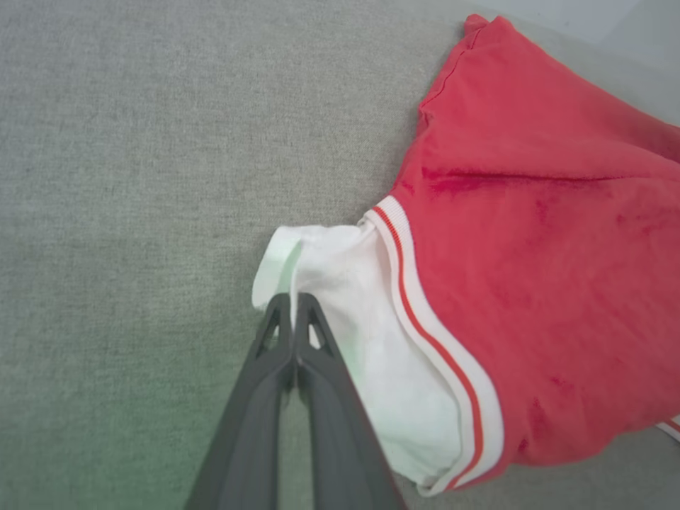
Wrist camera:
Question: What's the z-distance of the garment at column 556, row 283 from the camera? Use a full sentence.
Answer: The camera depth at the garment at column 556, row 283 is 7.9 inches.

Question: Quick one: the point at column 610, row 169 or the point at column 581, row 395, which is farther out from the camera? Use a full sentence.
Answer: Of the point at column 581, row 395 and the point at column 610, row 169, the more distant from the viewpoint is the point at column 610, row 169.

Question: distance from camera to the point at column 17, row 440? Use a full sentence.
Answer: The point at column 17, row 440 has a depth from the camera of 4.2 inches.

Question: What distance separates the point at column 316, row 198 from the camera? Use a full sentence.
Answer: The point at column 316, row 198 appears at a camera distance of 6.9 inches.

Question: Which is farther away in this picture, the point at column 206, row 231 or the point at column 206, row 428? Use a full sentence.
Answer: Of the point at column 206, row 231 and the point at column 206, row 428, the one farther from the camera is the point at column 206, row 231.

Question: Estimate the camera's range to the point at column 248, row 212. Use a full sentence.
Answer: The range from the camera to the point at column 248, row 212 is 6.3 inches.

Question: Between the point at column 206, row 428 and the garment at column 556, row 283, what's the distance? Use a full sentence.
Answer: As the crow flies, the point at column 206, row 428 to the garment at column 556, row 283 is 7.5 inches.

